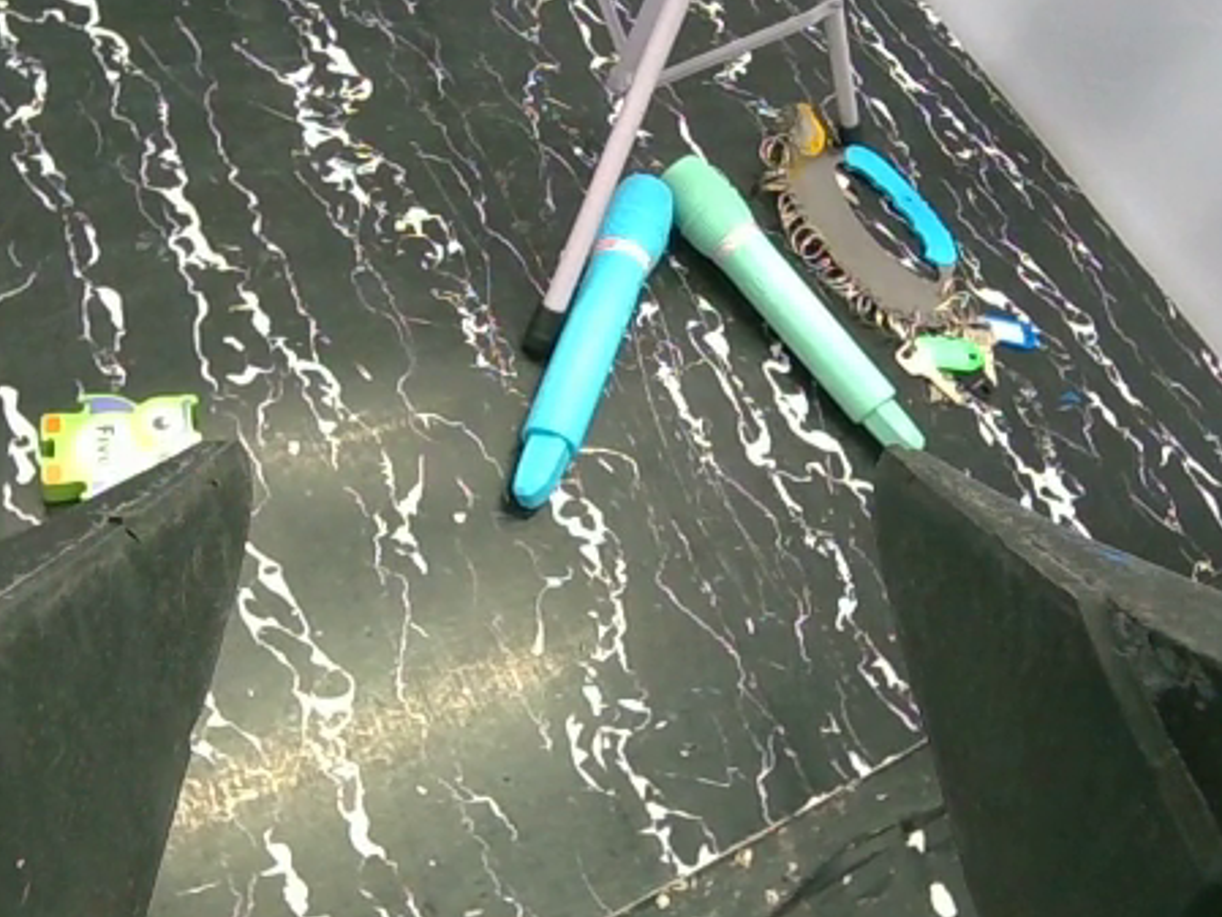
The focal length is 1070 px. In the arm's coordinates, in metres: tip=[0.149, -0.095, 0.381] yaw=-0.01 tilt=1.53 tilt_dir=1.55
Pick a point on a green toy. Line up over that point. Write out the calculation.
Green toy: pixel (112, 439)
Where the gripper would land: (269, 909)
Error right in the picture ≈ -0.106 m
Error up in the picture ≈ 0.185 m
Picture right, in the arm's axes = (cos(yaw), sin(yaw)) = (cos(-0.01), sin(-0.01)) = (1.000, -0.010)
Picture up, in the arm's axes = (-sin(yaw), cos(yaw)) = (0.010, 1.000)
Move = error right × picture right + error up × picture up = -0.106 × (1.000, -0.010) + 0.185 × (0.010, 1.000) = (-0.104, 0.186) m
Goal = tip + move = (0.149, -0.095) + (-0.104, 0.186) = (0.045, 0.091) m
Length of the move = √((-0.104)² + 0.186²) = 0.213 m
Already lined up (within 0.02 m)? 0.213 ≥ 0.02, so no
